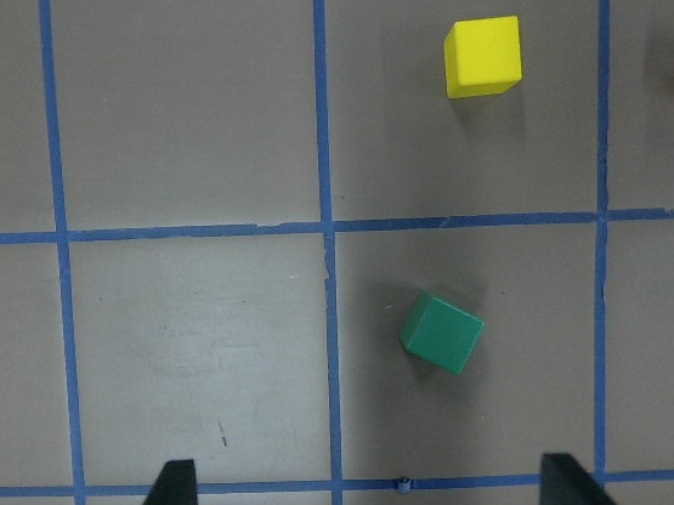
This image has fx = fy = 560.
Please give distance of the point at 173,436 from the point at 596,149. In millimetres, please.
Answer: Approximately 458 mm
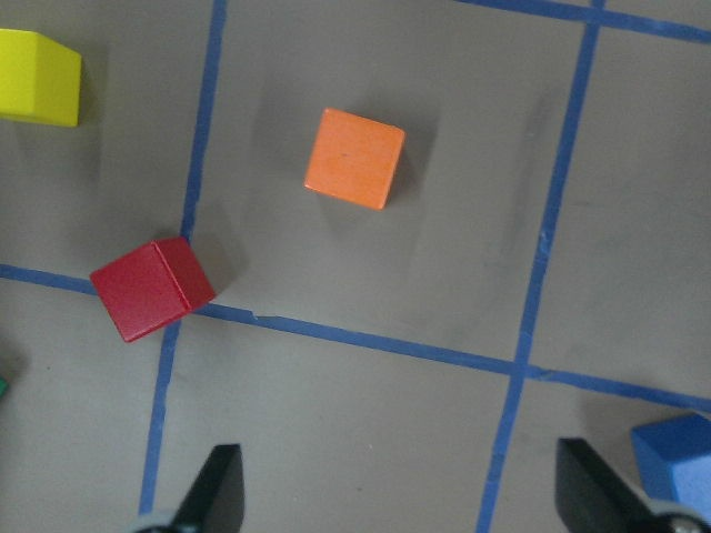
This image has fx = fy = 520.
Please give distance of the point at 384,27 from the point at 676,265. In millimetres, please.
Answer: Approximately 251 mm
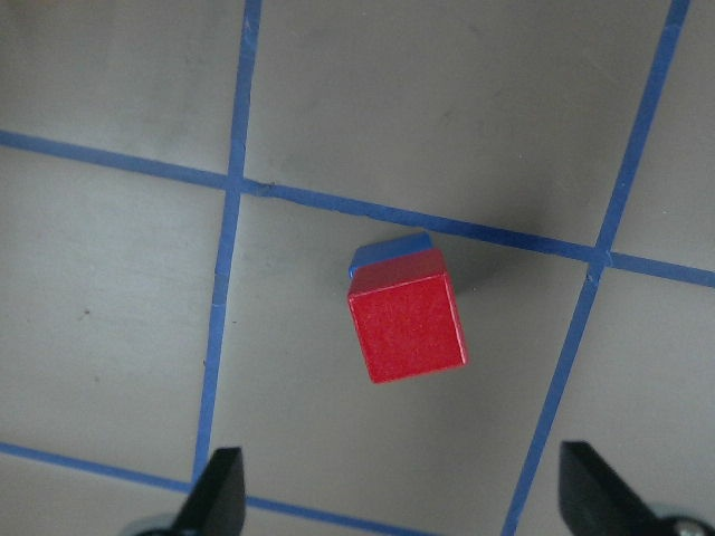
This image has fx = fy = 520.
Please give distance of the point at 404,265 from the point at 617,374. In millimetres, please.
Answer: Approximately 182 mm
